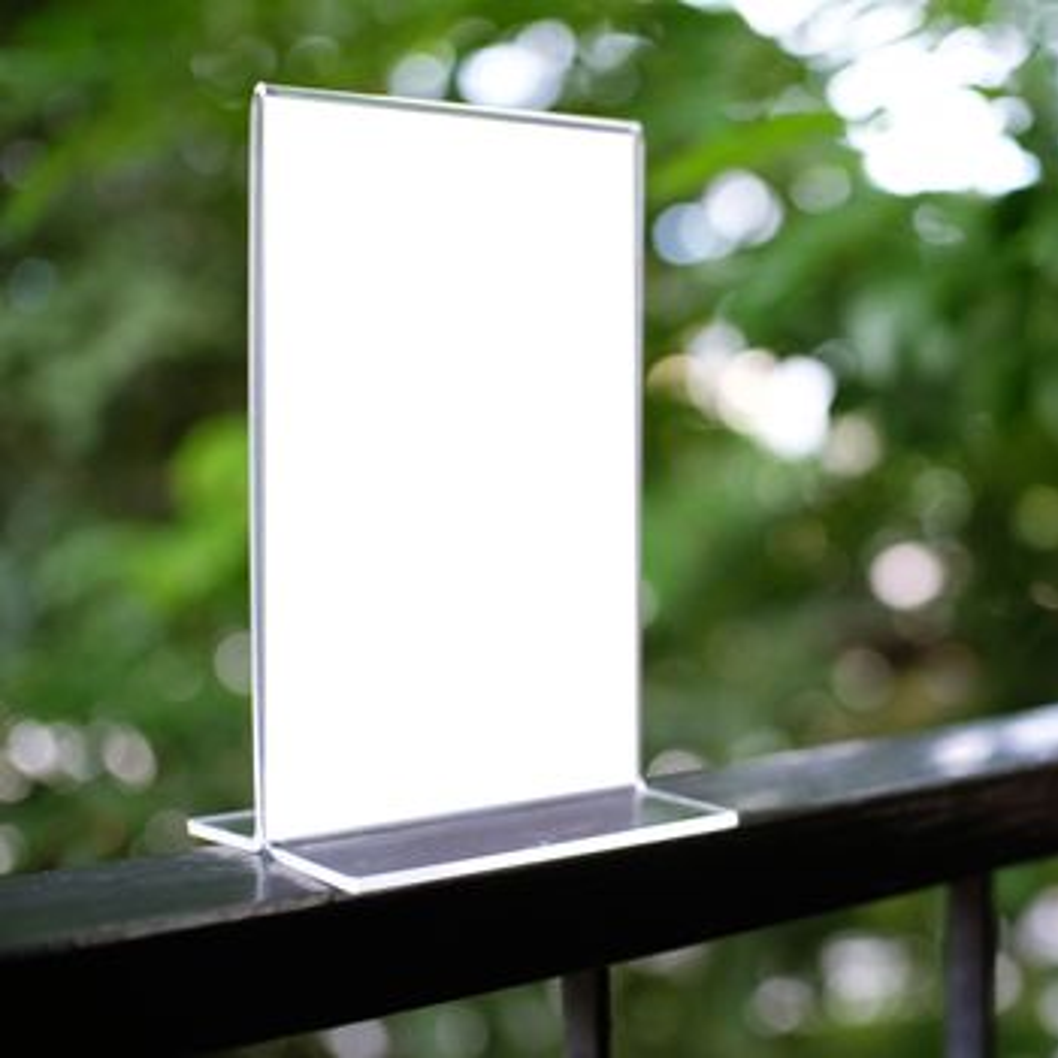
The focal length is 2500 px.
Lengthwise, the acrylic base comes in at around 0.121 m.
The depth of the acrylic menu holder is 0.567 m.
At its longest, the acrylic menu holder measures roughly 0.173 m.
